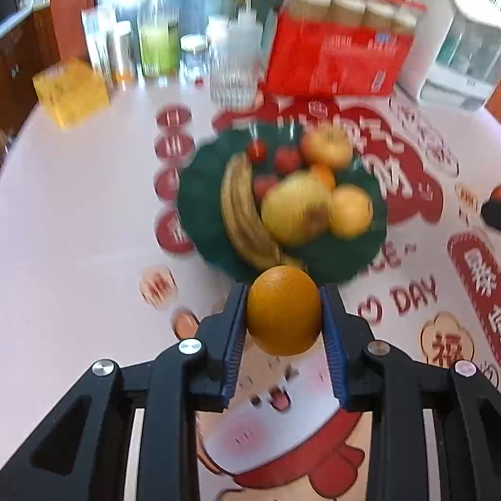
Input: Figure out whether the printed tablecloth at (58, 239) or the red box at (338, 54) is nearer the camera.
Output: The printed tablecloth.
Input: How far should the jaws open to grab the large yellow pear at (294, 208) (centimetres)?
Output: 6.9 cm.
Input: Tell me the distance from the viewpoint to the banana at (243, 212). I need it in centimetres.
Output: 28.3 cm.
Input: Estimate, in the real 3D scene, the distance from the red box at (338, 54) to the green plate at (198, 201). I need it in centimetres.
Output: 32.8 cm.
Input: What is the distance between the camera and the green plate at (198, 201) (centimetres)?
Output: 30.6 cm.
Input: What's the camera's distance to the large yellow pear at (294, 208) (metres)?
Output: 0.259 m.
